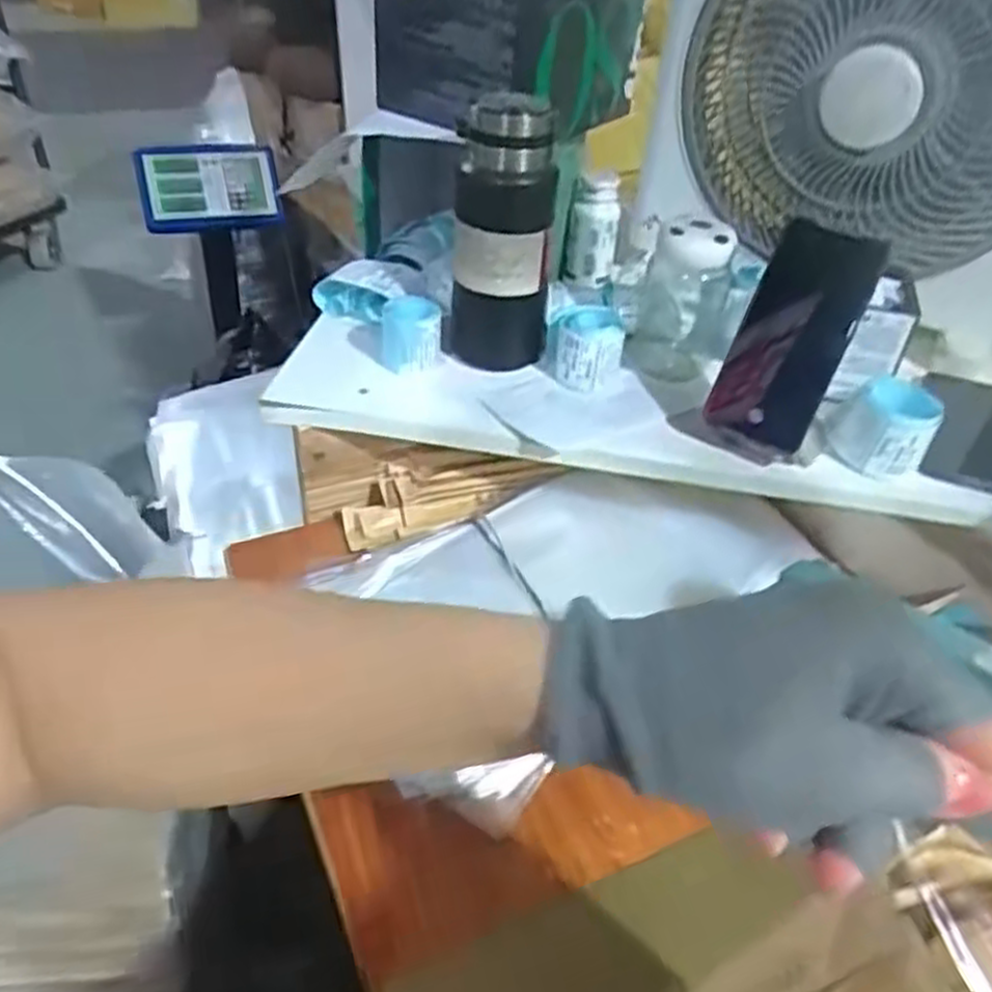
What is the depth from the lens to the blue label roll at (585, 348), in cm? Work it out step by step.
Opposite edges: (586, 304), (585, 392)
Physical size across the line of sight ≈ 7.7 cm
Apparent size = √((586 - 585)² + (392 - 304)²) = 88 px
Focal length ≈ 820 px
Depth = focal length × physical size / apparent size = 820 × 7.7 / 88 = 71.8 cm
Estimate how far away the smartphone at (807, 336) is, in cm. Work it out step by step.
Opposite edges: (843, 233), (745, 438)
Physical size across the line of sight ≈ 17.0 cm
Apparent size = √((843 - 745)² + (438 - 233)²) = 227 px
Depth = focal length × physical size / apparent size = 820 × 17.0 / 227 = 61.4 cm
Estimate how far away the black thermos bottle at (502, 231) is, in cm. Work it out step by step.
Opposite edges: (514, 93), (490, 372)
Physical size across the line of sight ≈ 23.2 cm
Apparent size = √((514 - 490)² + (372 - 93)²) = 280 px
Depth = focal length × physical size / apparent size = 820 × 23.2 / 280 = 67.9 cm
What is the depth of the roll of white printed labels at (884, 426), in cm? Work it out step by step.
Opposite edges: (825, 423), (942, 423)
Physical size across the line of sight ≈ 9.1 cm
Apparent size = 942 - 825 = 117 px
Depth = focal length × physical size / apparent size = 820 × 9.1 / 117 = 63.8 cm
